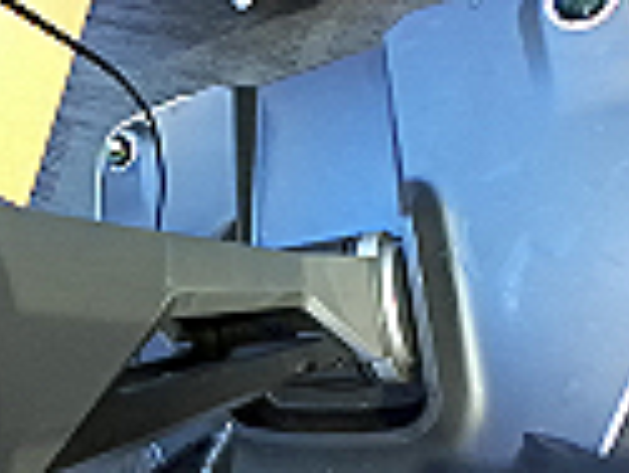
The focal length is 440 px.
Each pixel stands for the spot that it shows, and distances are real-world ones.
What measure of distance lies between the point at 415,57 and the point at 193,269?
374 millimetres

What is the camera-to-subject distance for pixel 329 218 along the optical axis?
0.478 metres

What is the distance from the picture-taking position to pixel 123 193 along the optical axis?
579 millimetres

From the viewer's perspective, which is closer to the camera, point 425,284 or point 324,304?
point 324,304

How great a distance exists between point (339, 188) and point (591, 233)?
0.781ft

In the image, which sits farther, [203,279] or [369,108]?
[369,108]

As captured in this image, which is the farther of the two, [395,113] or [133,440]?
[395,113]

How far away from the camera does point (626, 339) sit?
0.334 meters

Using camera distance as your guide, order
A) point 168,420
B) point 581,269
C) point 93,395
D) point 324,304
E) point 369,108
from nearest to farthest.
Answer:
point 93,395 → point 168,420 → point 324,304 → point 581,269 → point 369,108

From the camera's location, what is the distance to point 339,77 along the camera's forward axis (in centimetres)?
53.9

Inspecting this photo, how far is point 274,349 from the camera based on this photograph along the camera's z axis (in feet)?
0.797

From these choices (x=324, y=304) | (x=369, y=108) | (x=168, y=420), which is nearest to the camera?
(x=168, y=420)

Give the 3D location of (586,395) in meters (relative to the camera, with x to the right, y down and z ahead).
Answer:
(0.206, 0.120, 0.337)

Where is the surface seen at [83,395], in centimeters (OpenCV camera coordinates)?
(-6.4, 4.4, 11.9)

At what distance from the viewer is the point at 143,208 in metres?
0.559

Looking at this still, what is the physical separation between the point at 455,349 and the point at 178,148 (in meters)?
0.403

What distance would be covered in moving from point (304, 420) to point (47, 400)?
349mm

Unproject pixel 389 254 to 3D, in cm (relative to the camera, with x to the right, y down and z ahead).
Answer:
(6.0, 1.4, 35.1)

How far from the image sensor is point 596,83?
0.381 metres

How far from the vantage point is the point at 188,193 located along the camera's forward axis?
1.757 ft

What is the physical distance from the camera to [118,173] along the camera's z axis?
58.7 centimetres

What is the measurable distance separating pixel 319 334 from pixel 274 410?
0.207 metres

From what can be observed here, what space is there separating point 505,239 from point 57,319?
13.92 inches
